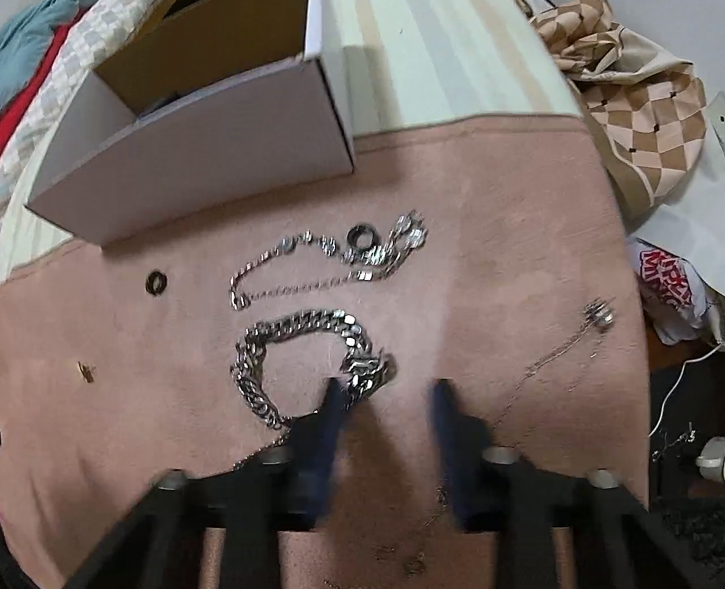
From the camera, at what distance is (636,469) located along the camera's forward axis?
0.102 meters

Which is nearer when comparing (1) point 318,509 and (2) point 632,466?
(1) point 318,509

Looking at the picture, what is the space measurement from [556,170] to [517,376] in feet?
0.331

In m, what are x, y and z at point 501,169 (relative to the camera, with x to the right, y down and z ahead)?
(0.065, -0.059, 0.148)

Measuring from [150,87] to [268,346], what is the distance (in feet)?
0.715

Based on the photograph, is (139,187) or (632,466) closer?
(632,466)

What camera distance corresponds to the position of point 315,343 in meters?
0.142

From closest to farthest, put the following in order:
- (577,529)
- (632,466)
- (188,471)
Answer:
(577,529)
(632,466)
(188,471)

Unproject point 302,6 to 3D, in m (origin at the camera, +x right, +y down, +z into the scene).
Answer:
(-0.041, -0.177, 0.159)

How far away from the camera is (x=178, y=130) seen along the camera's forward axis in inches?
4.50

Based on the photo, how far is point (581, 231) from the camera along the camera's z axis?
134 mm

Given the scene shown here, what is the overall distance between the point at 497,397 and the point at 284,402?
0.085m

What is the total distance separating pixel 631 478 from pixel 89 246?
34.1 cm

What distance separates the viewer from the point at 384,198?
0.154 meters

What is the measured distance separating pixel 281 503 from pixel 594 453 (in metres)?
0.121

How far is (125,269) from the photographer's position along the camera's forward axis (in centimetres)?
17.6

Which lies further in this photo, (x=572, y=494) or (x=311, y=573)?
(x=311, y=573)

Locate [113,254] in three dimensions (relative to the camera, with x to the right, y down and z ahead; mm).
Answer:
(-160, -26, 182)

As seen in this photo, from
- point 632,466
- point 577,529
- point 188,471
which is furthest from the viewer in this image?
point 188,471

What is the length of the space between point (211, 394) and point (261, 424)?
29mm

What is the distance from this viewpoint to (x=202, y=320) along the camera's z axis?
15.6cm

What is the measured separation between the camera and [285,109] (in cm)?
11.6

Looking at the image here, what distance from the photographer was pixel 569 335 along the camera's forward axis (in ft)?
0.406
